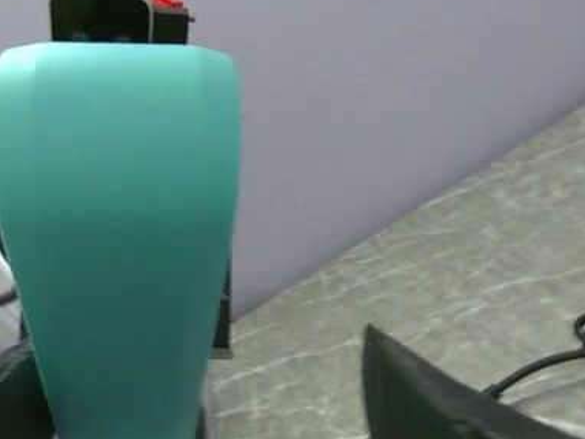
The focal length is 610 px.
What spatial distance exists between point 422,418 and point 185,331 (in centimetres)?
4.1

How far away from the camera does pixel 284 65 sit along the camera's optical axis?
0.767m

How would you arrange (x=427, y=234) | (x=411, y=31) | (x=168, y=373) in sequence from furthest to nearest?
(x=411, y=31), (x=427, y=234), (x=168, y=373)

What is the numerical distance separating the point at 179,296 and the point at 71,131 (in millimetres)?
29

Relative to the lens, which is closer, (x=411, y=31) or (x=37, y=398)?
(x=37, y=398)

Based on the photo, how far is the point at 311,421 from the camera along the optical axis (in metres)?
0.563

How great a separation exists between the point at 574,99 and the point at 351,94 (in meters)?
0.303

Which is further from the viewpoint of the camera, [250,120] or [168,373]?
[250,120]

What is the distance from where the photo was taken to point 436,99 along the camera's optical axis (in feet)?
2.680

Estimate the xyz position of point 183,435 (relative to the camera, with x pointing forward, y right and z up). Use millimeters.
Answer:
(126, -23, -46)

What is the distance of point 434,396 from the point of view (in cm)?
9.9

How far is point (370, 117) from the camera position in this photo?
808mm

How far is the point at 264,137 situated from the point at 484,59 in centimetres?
29.6

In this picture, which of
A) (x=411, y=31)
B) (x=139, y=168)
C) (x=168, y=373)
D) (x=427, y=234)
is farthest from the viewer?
(x=411, y=31)

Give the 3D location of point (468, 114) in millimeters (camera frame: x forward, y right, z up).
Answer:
(831, 228, 135)

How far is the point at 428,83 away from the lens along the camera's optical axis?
2.652 feet

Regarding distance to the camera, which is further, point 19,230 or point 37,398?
point 37,398

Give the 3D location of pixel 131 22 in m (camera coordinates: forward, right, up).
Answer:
(0.251, -0.067, 0.081)

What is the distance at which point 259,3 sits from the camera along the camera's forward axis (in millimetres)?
740

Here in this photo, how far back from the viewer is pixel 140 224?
3.03 inches

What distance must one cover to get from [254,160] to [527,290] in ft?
1.239

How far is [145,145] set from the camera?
75 millimetres

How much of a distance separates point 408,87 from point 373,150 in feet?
0.294
